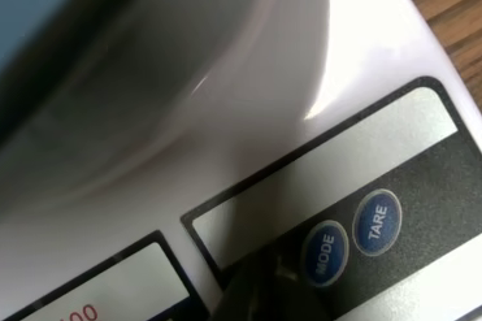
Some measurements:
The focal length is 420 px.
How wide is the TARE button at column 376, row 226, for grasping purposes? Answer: Somewhere near 0.4 inches.
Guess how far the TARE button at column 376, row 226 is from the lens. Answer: 3.9 inches from the camera.
